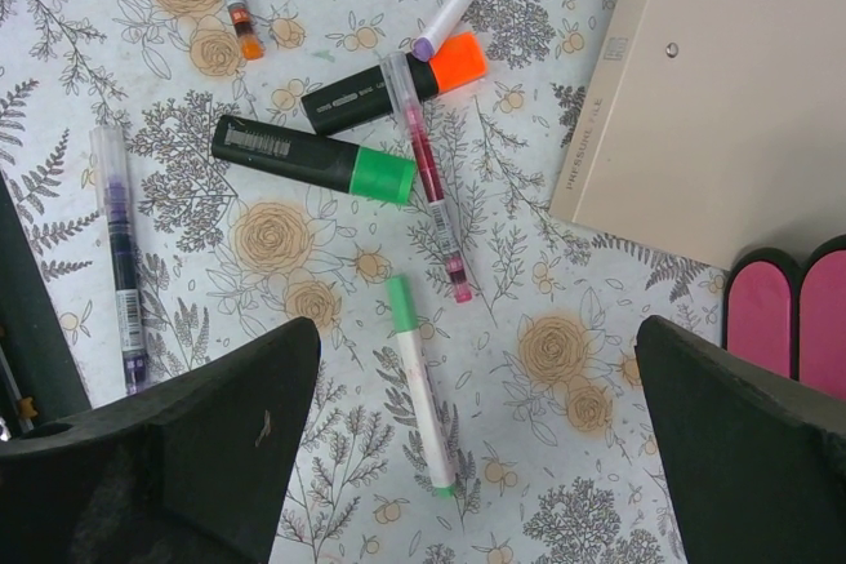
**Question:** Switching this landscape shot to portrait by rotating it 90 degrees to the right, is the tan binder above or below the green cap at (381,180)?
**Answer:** Below.

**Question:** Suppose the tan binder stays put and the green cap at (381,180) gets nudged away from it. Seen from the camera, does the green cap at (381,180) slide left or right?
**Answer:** Left.

